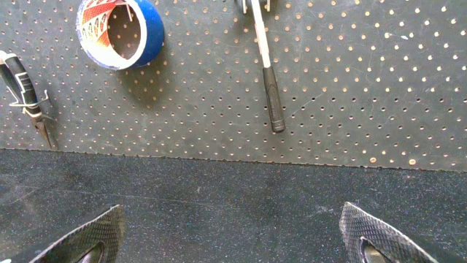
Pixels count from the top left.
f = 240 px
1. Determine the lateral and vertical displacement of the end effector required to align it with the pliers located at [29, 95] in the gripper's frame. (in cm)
Left 31.7 centimetres, then down 4.7 centimetres
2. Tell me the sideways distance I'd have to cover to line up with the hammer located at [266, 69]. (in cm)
Right 4.1 centimetres
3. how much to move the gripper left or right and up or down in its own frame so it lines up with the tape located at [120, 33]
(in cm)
Left 16.4 centimetres, then up 4.0 centimetres
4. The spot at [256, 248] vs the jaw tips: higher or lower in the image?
Lower
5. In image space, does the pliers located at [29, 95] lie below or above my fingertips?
Above
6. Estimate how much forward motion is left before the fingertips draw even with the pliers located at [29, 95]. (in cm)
26.9 centimetres
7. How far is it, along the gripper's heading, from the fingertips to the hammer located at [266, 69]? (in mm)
245 millimetres
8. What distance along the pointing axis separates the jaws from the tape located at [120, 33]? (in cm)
28.5 centimetres
